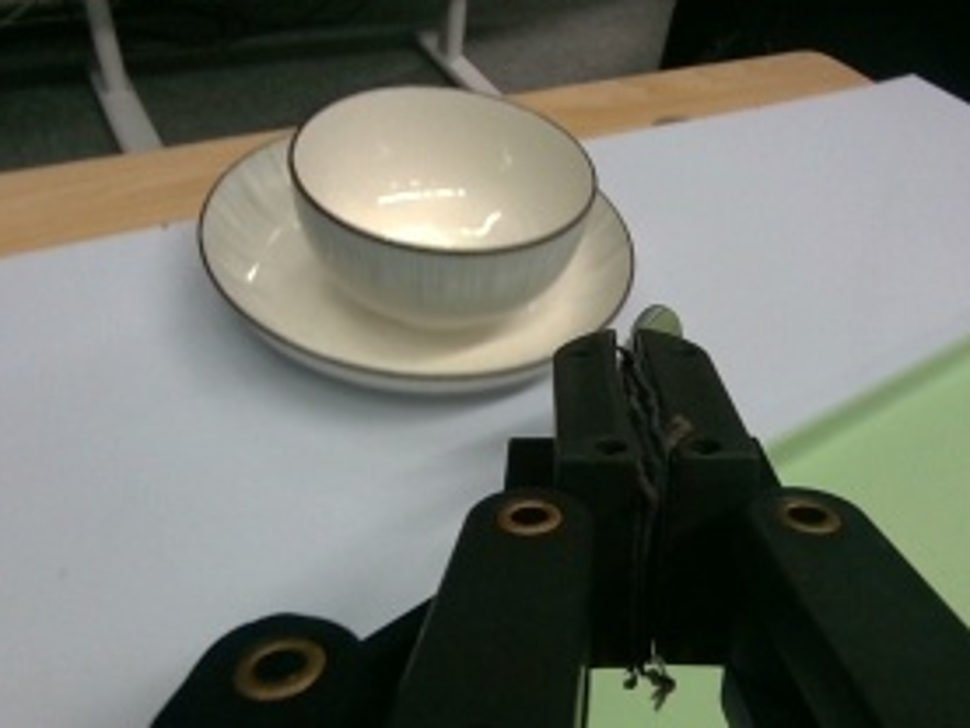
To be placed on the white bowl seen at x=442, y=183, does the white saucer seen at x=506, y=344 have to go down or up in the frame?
Up.
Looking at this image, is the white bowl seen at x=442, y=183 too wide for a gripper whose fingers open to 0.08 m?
Yep.
